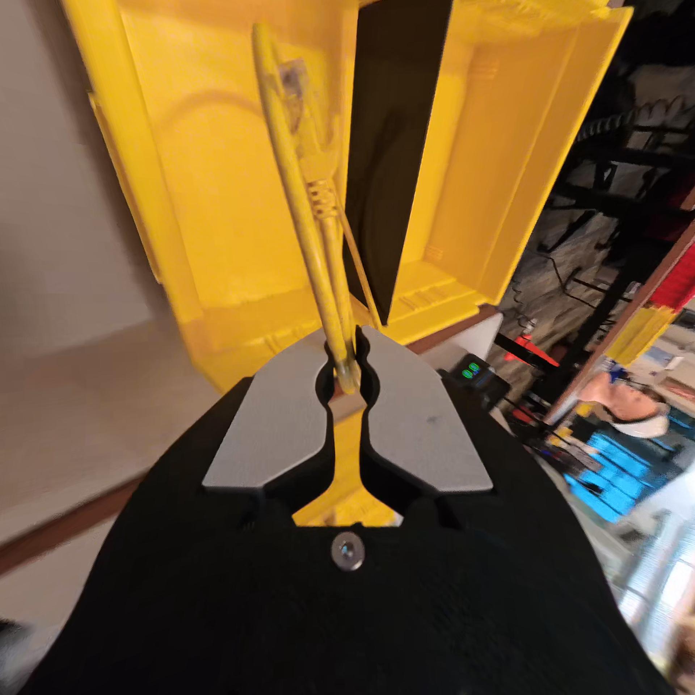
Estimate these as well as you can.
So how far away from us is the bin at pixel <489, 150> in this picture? From the viewpoint of this photo, the bin at pixel <489, 150> is 26.3 cm away.
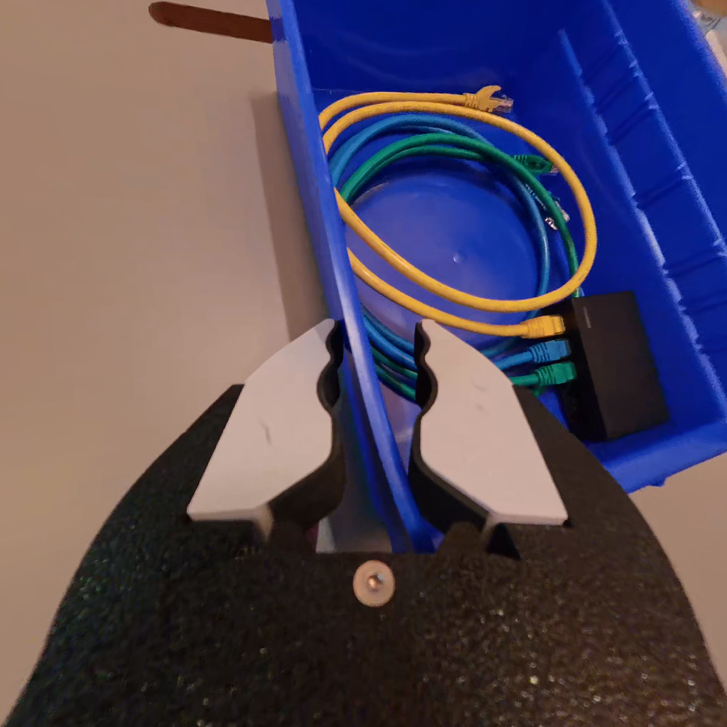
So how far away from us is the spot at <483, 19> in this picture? From the viewpoint of this photo, the spot at <483, 19> is 20.0 cm away.
